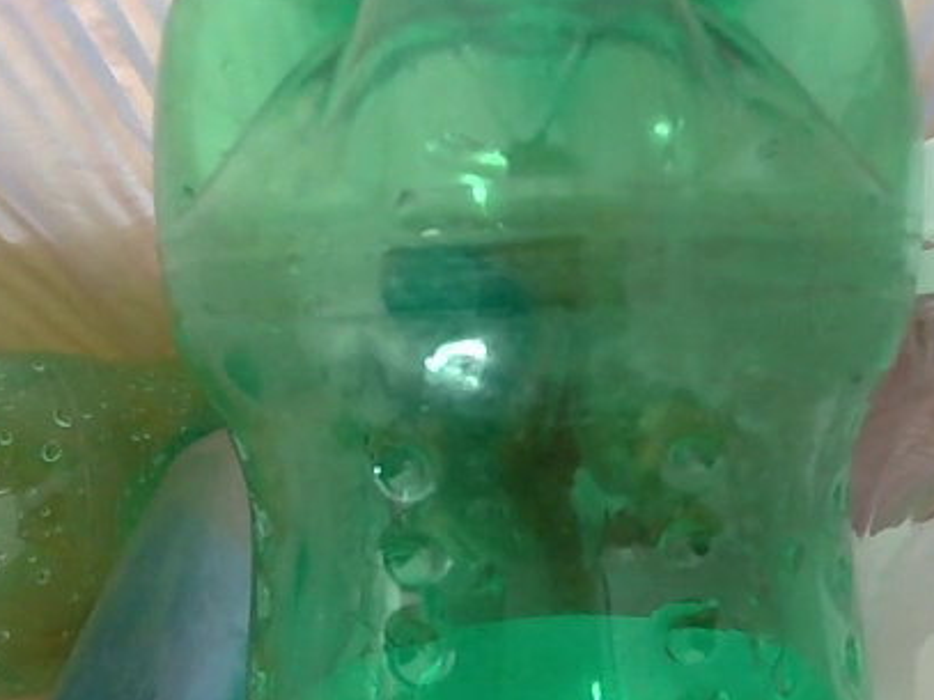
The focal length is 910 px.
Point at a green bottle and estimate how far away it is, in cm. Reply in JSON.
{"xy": [561, 441], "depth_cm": 6.6}
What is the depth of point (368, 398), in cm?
6.8
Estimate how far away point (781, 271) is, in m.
0.071
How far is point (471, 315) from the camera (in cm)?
6.5
